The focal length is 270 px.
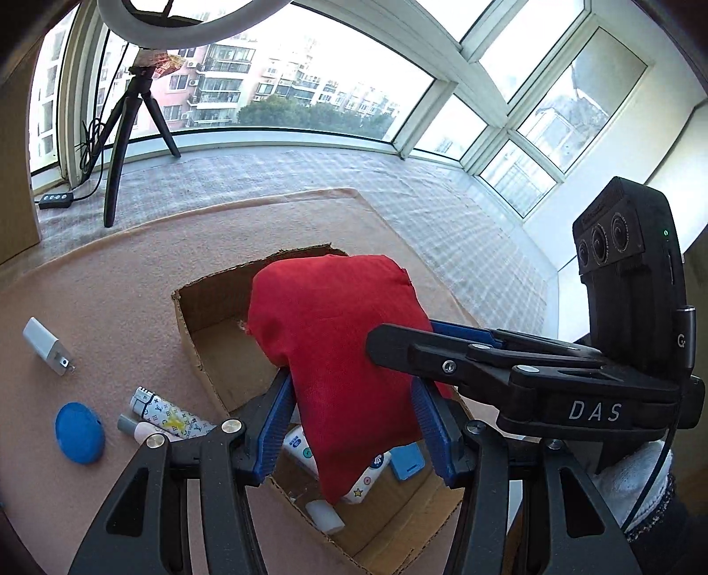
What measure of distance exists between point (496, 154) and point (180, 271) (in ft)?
5.176

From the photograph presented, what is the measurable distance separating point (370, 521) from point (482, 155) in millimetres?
1597

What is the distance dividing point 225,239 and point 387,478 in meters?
0.311

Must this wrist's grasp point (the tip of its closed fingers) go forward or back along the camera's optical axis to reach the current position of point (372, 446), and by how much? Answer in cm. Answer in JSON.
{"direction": "back", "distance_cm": 2.2}

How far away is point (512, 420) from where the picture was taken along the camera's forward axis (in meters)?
0.062

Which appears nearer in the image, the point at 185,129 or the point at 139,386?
the point at 139,386

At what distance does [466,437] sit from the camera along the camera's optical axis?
2.69 inches

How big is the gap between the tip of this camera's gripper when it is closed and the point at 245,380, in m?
0.127

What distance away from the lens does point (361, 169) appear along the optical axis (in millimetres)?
602

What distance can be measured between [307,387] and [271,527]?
15.7 cm

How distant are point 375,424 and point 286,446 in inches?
4.15

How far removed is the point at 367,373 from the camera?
10.7 centimetres

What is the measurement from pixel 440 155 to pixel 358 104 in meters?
0.674

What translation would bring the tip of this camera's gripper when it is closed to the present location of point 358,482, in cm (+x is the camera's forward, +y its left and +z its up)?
(3.9, -0.2, -9.9)

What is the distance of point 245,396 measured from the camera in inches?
7.95

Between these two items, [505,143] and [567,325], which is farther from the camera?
[505,143]

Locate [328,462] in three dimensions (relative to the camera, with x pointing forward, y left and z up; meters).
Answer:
(0.108, 0.013, -0.073)

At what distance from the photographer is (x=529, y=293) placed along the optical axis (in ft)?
2.230

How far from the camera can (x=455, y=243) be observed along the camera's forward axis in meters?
0.591

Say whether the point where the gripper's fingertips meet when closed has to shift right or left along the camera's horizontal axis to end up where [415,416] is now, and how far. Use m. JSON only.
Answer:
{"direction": "right", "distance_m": 0.027}

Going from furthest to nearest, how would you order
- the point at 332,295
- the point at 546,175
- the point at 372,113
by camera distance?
the point at 546,175 → the point at 372,113 → the point at 332,295

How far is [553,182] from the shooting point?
1.070 metres

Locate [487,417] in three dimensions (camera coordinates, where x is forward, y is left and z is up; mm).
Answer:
(320, -181, -159)

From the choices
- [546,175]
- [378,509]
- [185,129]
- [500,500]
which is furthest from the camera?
[546,175]

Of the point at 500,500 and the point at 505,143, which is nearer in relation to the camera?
the point at 500,500

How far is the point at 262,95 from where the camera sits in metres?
0.402

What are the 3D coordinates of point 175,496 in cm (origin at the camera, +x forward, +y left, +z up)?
(4.8, 5.0, -5.4)
